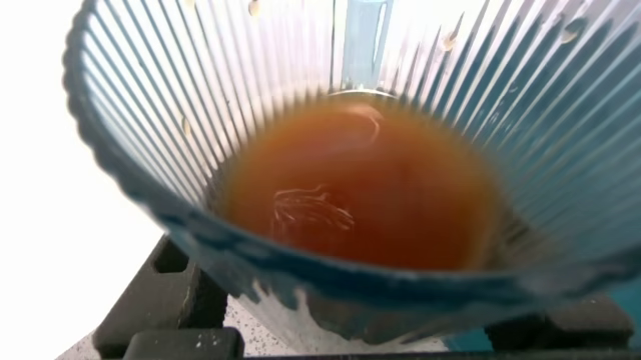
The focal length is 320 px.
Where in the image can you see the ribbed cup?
(149, 149)

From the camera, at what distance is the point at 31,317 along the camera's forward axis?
12.84 inches

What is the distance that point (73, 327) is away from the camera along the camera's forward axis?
359 millimetres

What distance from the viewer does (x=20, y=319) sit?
0.32 m

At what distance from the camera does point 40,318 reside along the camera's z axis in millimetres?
332

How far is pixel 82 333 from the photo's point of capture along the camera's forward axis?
36.9cm

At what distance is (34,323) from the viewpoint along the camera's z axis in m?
0.33
